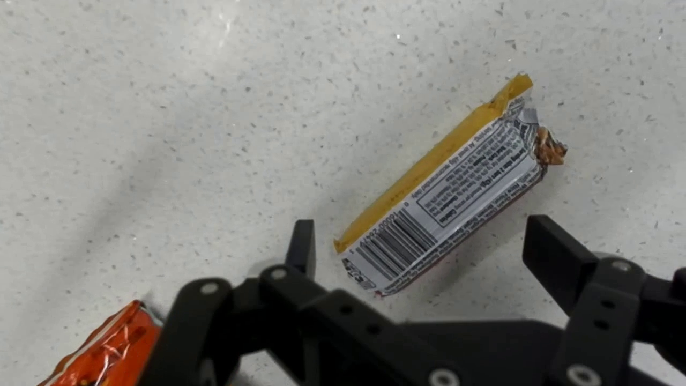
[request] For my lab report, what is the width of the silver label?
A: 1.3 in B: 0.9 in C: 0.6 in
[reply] A
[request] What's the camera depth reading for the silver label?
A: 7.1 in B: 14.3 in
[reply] A
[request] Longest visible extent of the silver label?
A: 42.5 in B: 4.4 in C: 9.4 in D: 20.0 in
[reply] B
